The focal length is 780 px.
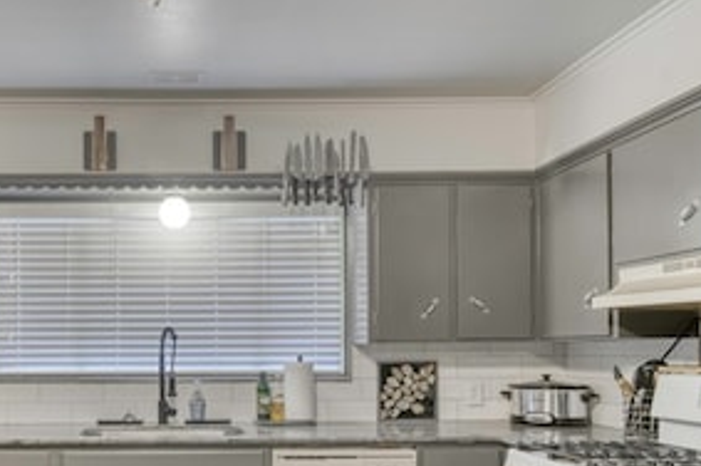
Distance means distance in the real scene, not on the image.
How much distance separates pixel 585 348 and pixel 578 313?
0.53 metres

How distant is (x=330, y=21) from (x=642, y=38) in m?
1.20

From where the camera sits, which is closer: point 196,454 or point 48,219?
point 196,454

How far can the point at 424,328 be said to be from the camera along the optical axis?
3.93 metres

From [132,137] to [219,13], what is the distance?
1.14 m

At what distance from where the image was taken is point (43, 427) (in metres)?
3.58

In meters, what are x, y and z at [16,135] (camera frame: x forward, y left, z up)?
(3.78, 1.66, 0.49)

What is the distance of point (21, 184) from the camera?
148 inches

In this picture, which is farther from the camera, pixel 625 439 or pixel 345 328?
pixel 345 328

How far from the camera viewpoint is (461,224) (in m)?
4.05

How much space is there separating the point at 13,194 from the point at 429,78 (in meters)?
2.13

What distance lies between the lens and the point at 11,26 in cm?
295

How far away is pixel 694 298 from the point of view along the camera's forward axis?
2648 mm

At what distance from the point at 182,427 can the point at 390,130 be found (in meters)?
1.81

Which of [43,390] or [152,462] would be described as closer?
[152,462]

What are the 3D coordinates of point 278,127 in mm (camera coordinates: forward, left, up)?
(4034, 380, 515)

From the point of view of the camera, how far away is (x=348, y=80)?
380cm

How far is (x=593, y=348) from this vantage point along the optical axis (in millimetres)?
4016

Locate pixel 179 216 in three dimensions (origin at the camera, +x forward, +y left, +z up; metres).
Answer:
(3.68, 0.82, 0.07)

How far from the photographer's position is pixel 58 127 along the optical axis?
3821 millimetres

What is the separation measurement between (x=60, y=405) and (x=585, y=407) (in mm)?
2587
